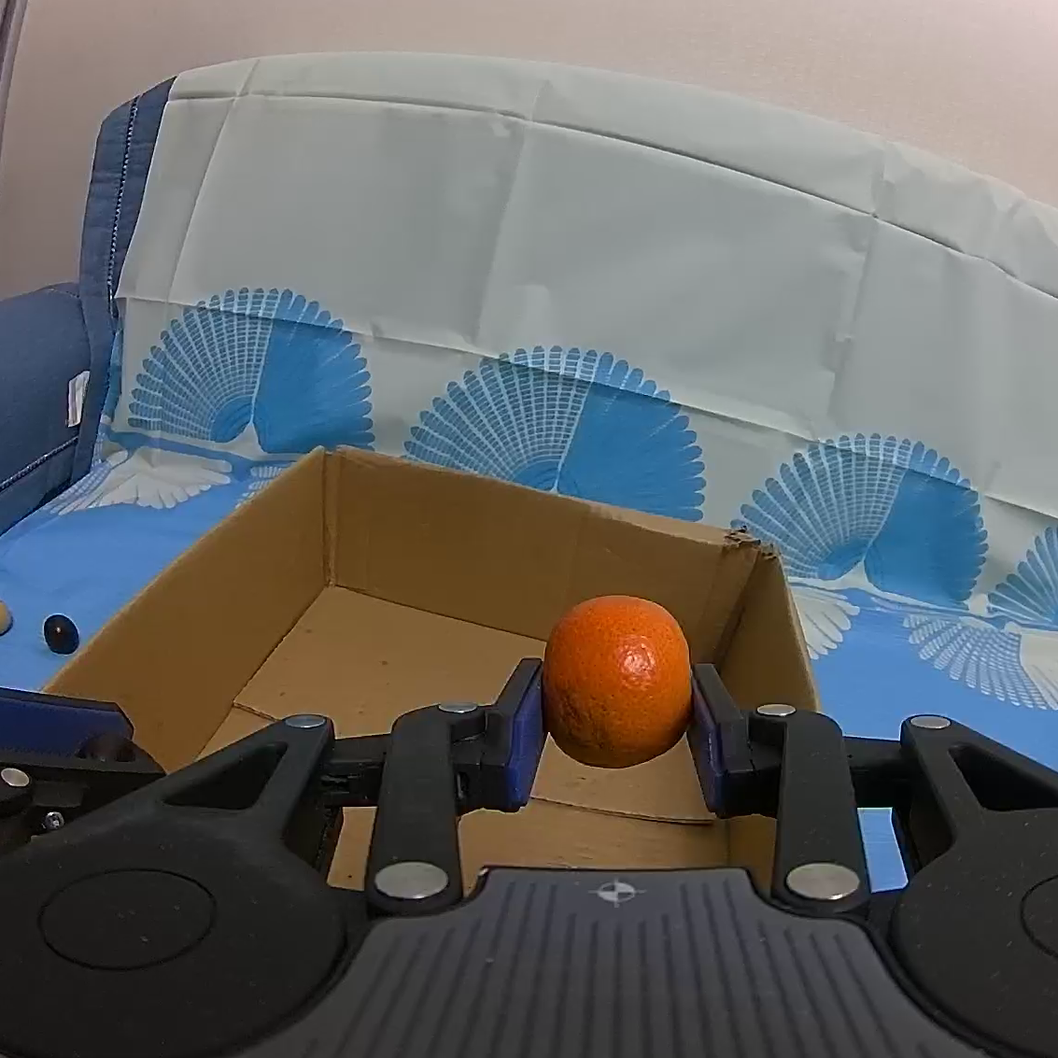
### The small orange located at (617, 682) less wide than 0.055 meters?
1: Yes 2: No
1: Yes

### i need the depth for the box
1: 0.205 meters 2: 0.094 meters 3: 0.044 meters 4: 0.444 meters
4: 0.444 meters

